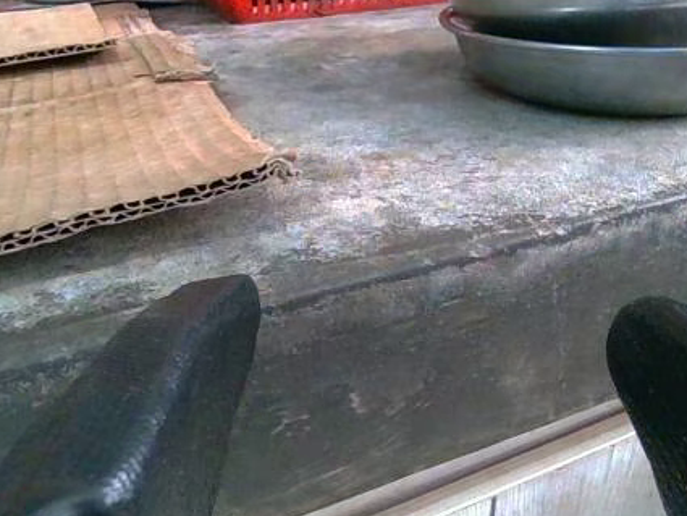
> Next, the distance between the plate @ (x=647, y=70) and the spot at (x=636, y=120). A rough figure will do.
0.03 metres
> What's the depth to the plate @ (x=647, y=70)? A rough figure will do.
0.21 metres
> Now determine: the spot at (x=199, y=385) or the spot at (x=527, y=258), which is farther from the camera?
the spot at (x=527, y=258)
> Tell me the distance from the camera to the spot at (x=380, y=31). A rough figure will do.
0.41 metres
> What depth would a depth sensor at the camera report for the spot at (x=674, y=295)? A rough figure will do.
0.20 metres
